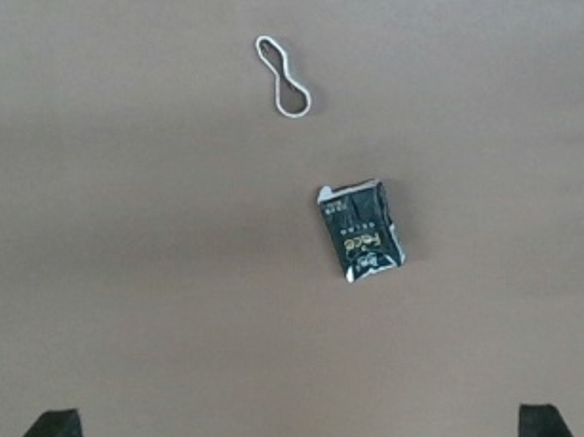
Report the depth value at the surface at column 257, row 202. Give it in centimetres. A rough figure will do. Number only.
63
For this image, determine the depth of the surface at column 455, row 234. Give it in centimetres. A rough figure will do. Number only.
62
Need the farther of the surface at column 510, row 304 and the surface at column 65, row 424 from the camera.
surface at column 510, row 304
